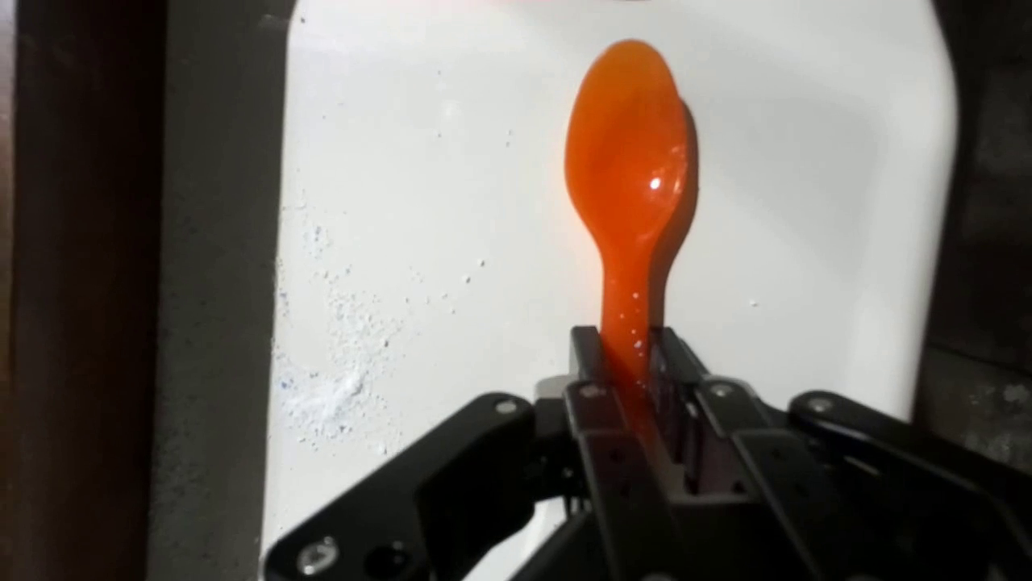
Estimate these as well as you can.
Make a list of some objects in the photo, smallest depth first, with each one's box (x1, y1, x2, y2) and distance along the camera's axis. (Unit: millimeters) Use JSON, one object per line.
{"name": "white powder", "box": [302, 215, 331, 259], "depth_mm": 173}
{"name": "white powder", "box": [272, 261, 402, 451], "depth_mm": 178}

